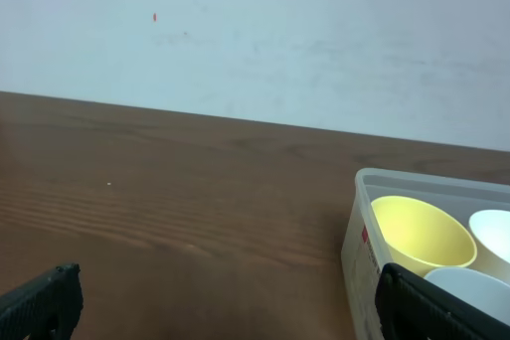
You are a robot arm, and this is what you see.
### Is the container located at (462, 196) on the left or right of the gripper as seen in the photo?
right

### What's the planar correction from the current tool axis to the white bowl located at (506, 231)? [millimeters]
232 millimeters to the right, 91 millimeters down

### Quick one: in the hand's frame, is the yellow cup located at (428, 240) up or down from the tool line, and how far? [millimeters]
94 millimeters down

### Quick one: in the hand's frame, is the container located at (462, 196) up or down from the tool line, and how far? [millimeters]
79 millimeters down

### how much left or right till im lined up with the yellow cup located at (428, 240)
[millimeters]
165 millimeters to the right

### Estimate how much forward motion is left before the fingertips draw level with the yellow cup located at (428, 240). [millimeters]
136 millimeters

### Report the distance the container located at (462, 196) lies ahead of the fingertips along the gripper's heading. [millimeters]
178 millimeters

